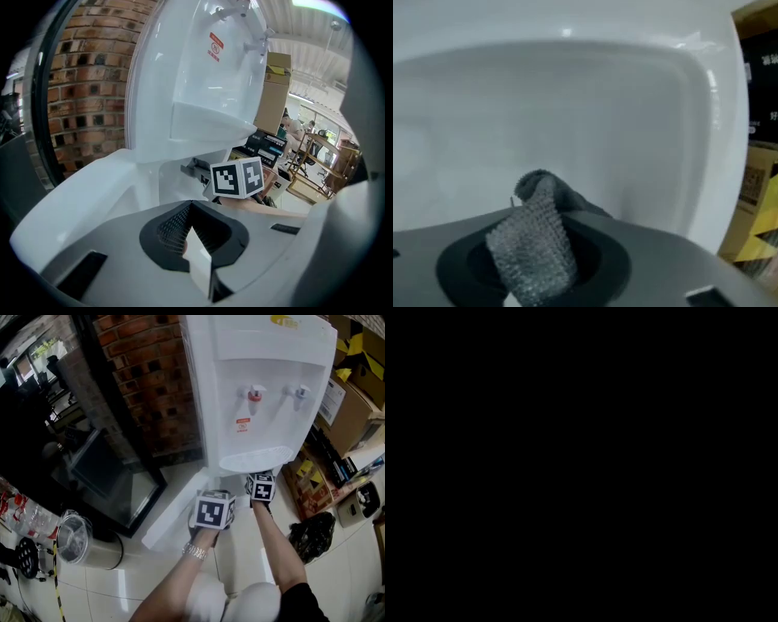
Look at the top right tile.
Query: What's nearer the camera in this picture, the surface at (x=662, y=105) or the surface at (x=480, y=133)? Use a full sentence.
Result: Between the surface at (x=662, y=105) and the surface at (x=480, y=133), the lens is nearest to the surface at (x=480, y=133).
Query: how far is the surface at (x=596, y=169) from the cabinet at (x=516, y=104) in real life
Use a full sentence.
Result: The surface at (x=596, y=169) lies at a distance from the cabinet at (x=516, y=104) of about 14.7 cm.
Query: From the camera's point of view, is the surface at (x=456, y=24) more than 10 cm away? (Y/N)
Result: Y.
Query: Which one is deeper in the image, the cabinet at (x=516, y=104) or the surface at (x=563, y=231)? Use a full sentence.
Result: For the surface at (x=563, y=231) versus the cabinet at (x=516, y=104), the deeper object is the cabinet at (x=516, y=104).
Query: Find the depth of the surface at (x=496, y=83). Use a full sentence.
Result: The surface at (x=496, y=83) sits 17.2 cm from the camera.
